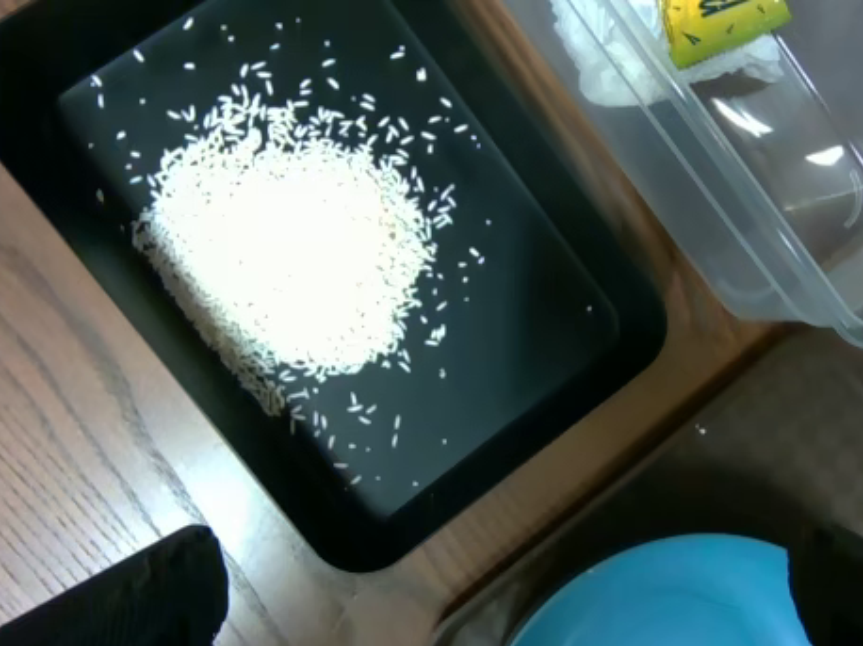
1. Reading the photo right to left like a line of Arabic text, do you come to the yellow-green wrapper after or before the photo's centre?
Before.
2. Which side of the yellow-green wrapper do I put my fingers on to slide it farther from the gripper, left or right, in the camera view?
Left.
